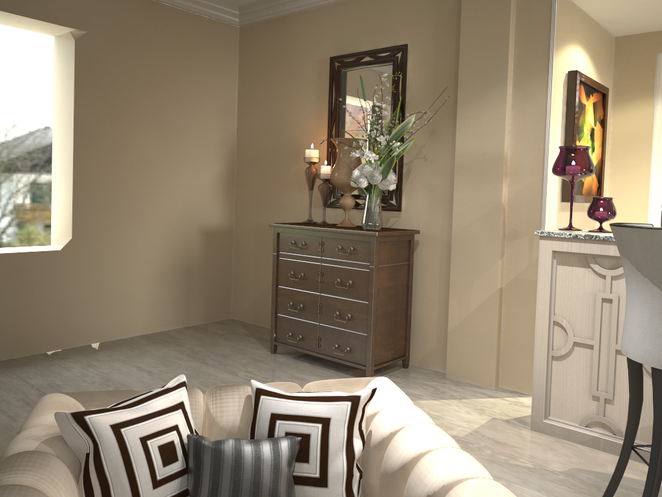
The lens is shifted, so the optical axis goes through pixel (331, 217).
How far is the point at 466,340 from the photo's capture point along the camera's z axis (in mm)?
3122

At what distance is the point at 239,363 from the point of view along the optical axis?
333cm

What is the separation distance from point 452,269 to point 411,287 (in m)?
0.28

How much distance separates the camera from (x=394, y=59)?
3437 millimetres

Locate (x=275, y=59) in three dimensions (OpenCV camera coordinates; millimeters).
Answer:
(-401, -1144, 4151)

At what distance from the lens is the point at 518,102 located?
9.78 ft

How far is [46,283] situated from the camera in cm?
340

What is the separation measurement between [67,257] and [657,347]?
315cm

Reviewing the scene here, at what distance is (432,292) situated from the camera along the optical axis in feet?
10.9

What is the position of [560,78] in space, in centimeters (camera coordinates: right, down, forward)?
(119, -72, 297)

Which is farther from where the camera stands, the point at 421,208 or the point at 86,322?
the point at 86,322

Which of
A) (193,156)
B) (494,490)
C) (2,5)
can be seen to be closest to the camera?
(494,490)

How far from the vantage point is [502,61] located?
9.76 feet

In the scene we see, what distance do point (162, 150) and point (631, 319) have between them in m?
3.12

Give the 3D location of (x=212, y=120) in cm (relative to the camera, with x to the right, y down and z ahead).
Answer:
(-88, -73, 426)

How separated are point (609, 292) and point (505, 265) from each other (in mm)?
753

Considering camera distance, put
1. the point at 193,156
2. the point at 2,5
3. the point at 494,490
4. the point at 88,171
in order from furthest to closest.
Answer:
1. the point at 193,156
2. the point at 88,171
3. the point at 2,5
4. the point at 494,490

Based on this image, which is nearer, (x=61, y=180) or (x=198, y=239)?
(x=61, y=180)

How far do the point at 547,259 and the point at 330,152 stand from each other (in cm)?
174

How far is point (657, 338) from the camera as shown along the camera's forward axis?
1650 millimetres

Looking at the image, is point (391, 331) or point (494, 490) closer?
point (494, 490)

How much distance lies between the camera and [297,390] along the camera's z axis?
1.32 m

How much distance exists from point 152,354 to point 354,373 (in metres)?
1.23
